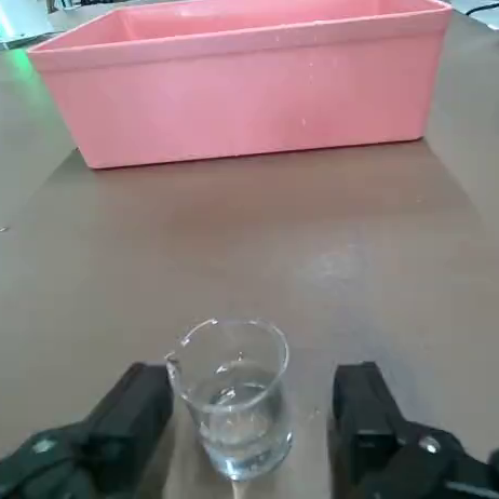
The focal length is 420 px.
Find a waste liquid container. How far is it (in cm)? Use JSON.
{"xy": [247, 67], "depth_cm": 31.5}
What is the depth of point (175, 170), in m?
0.362
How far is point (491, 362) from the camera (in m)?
0.180
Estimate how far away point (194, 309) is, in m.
0.221
